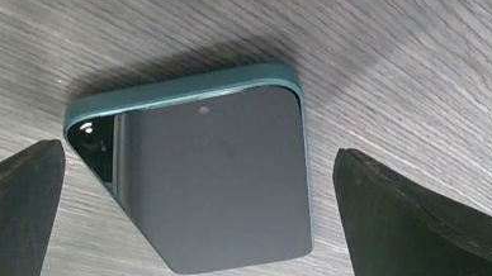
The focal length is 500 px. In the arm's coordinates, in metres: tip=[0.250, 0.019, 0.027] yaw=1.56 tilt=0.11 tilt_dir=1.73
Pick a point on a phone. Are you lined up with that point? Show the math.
Phone: pixel (198, 155)
Where the gripper would land: (193, 134)
Gap right in the picture: about 0.001 m
Gap up in the picture: about -0.012 m
Picture right, in the arm's axes = (cos(yaw), sin(yaw)) = (cos(1.56), sin(1.56)) = (0.011, 1.000)
Picture up, in the arm's axes = (-sin(yaw), cos(yaw)) = (-1.000, 0.011)
Move = gap right * picture right + gap up * picture up = 0.001 * (0.011, 1.000) + (-0.012) * (-1.000, 0.011) = (0.012, 0.001) m
Target = tip + move = (0.250, 0.019) + (0.012, 0.001) = (0.262, 0.020) m
Distance to move = sqrt(0.012^2 + 0.001^2) = 0.012 m
Lined up (within 0.02 m)? 0.012 < 0.02, so yes
